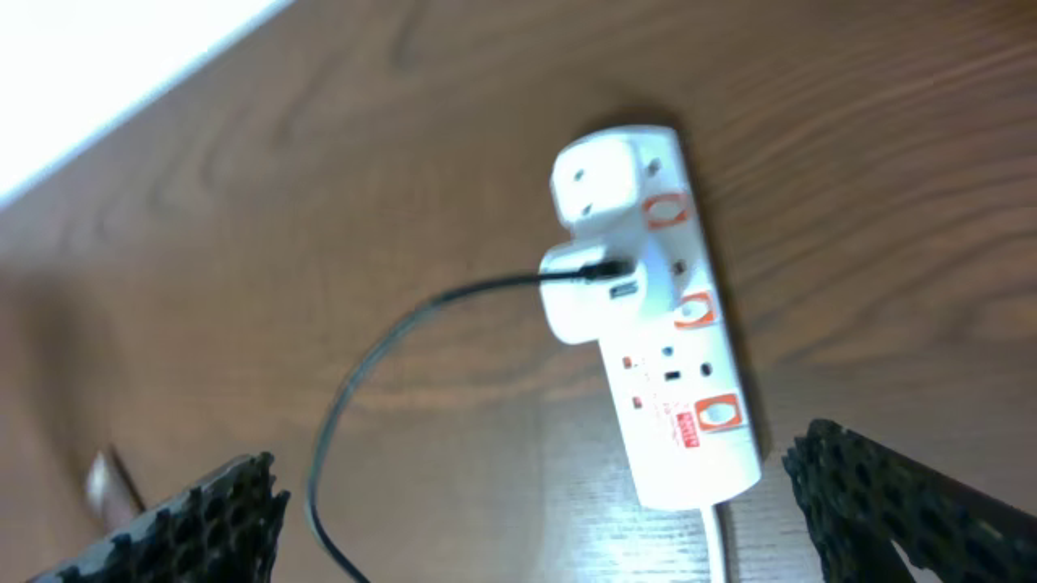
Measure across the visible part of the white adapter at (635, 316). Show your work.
Actual size ≈ 20.8 cm
Edges: (588, 136), (686, 509)
Size in the image = √((686 − 588)² + (509 − 136)²) = 386 px
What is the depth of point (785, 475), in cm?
8.5
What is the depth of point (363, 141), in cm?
39.9
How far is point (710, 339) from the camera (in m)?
0.273
